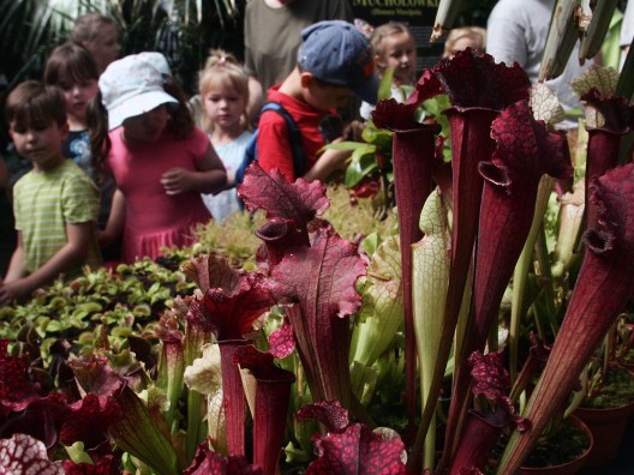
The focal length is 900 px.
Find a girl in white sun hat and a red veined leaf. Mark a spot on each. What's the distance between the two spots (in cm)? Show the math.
Girl in white sun hat: pixel (151, 156), depth ≈ 239.9 cm
Red veined leaf: pixel (605, 289), depth ≈ 90.0 cm
Offset in the image plane ≈ 75.9 cm
Depth offset = 239.9 − 90.0 = 149.9 cm
Total distance = √(offset in the image plane² + depth offset²) = √(75.9² + 149.9²) = 168.0 cm
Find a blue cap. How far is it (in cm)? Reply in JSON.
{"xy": [340, 58], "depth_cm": 212.2}
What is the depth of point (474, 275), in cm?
95.2
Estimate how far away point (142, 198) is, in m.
2.396
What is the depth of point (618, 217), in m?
0.891
